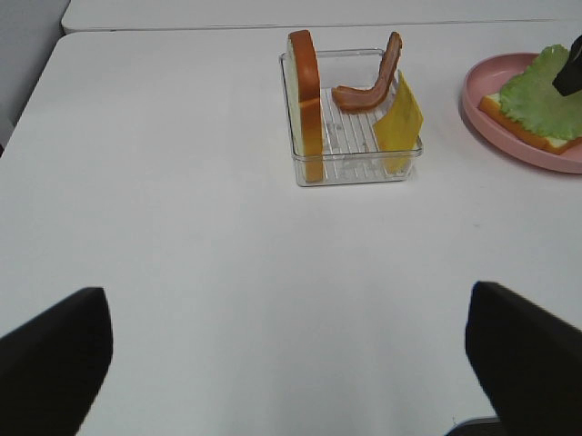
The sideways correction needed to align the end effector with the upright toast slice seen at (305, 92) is 1.9 cm to the right.
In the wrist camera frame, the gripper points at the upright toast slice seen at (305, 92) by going up.
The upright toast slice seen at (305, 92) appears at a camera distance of 41.3 cm.
